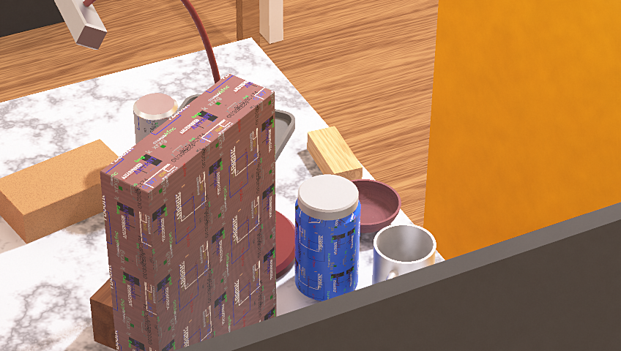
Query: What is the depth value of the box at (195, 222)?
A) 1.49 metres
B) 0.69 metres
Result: A)
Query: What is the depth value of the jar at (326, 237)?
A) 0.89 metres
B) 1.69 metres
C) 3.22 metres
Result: B)
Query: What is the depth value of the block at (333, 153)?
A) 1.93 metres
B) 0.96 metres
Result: A)
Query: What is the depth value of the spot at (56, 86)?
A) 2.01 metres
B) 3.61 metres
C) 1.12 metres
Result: B)
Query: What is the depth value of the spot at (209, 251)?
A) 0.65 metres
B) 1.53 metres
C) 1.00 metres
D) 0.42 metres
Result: B)
